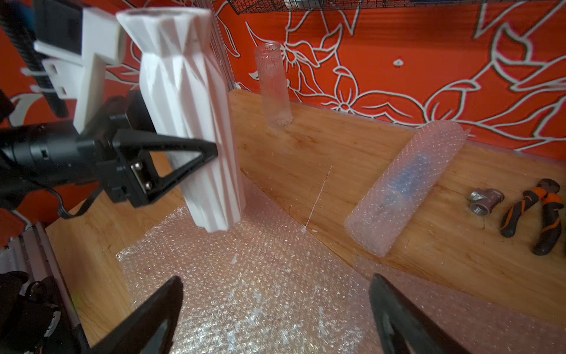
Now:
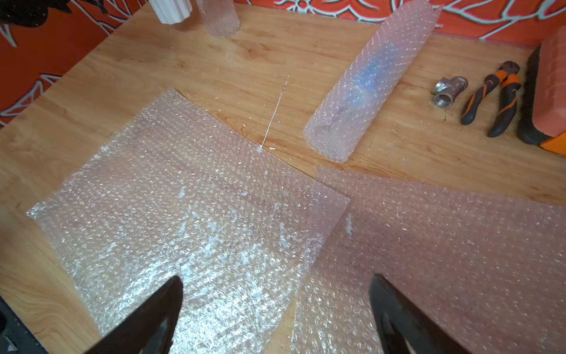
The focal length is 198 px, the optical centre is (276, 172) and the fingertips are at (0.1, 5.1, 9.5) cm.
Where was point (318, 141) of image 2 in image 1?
[357, 231]
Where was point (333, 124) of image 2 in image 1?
[372, 224]
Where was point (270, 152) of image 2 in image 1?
[313, 234]
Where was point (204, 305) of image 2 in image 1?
out of view
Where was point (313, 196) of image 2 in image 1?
[352, 286]
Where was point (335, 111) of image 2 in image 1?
[374, 213]
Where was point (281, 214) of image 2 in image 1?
[321, 299]
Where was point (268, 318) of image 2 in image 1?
out of view
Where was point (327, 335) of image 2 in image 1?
out of view
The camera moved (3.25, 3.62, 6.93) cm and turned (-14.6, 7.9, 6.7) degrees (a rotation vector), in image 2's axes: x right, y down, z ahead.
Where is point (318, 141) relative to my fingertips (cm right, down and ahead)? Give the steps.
In image 1: (357, 231)
Lens distortion: small, but non-square pixels can throw off triangulation
Depth ≈ 29.5 cm
Right of the camera ≈ 6.2 cm
Down from the camera ≈ -4.4 cm
Offset = (right, down, depth) − fingertips = (6.2, -4.4, 29.5) − (0.1, 5.1, 9.5) = (6.1, -9.5, 20.0) cm
Between the fingers? no
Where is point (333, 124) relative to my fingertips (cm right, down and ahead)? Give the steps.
In image 1: (372, 224)
Lens distortion: small, but non-square pixels can throw off triangulation
Depth ≈ 26.0 cm
Right of the camera ≈ 7.4 cm
Down from the camera ≈ -5.8 cm
Offset = (right, down, depth) − fingertips = (7.4, -5.8, 26.0) − (0.1, 5.1, 9.5) = (7.3, -10.9, 16.5) cm
Between the fingers? no
